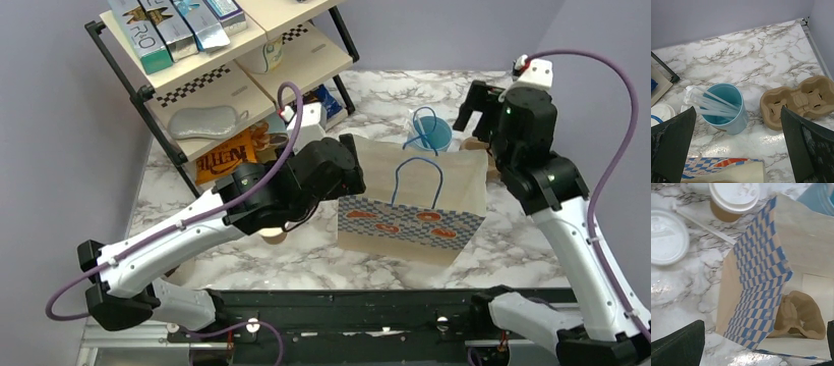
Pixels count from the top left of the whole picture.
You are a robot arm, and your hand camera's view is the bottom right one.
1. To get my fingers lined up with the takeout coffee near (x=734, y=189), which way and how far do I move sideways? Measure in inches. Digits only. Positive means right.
-2.4
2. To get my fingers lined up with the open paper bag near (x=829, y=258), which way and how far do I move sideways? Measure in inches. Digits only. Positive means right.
4.0
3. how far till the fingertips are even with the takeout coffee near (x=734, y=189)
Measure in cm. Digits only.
28.7
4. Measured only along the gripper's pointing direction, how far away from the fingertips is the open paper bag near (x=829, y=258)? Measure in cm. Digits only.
21.6
